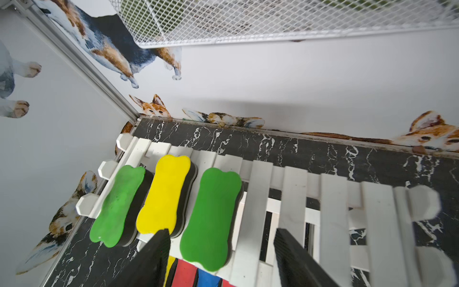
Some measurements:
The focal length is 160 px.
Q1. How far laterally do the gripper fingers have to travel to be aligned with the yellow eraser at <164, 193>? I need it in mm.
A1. left 60 millimeters

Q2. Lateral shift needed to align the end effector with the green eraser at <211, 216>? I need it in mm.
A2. left 14 millimeters

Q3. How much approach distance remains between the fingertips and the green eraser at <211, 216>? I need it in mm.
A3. roughly 31 millimeters

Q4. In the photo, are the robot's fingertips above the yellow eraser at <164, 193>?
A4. no

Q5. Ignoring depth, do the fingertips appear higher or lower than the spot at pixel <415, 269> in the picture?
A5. higher

